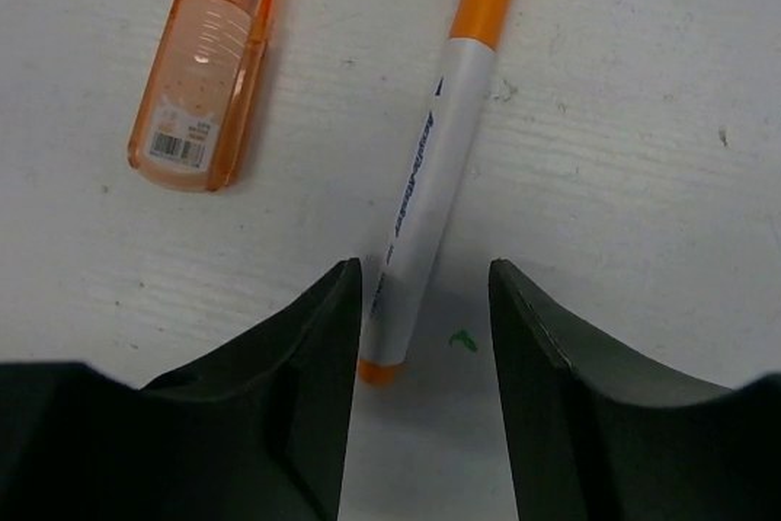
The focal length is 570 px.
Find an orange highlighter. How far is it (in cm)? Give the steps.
Location: (211, 28)
Opposite edges: (168, 11), (268, 40)
Span in the image = sqrt((268 - 168)^2 + (40 - 11)^2) = 104 px
Actual span: about 2.5 cm
Depth = focal length * actual span / span in the image = 570 * 2.5 / 104 = 13.7 cm
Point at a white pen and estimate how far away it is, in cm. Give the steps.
Location: (425, 173)
Opposite edges: (416, 147), (465, 162)
Span in the image = sqrt((465 - 416)^2 + (162 - 147)^2) = 51 px
Actual span: about 1.3 cm
Depth = focal length * actual span / span in the image = 570 * 1.3 / 51 = 14.5 cm
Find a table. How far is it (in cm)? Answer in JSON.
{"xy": [709, 188], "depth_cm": 15.4}
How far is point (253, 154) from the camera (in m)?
0.15
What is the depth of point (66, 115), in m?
0.15
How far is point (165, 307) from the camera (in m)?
0.16
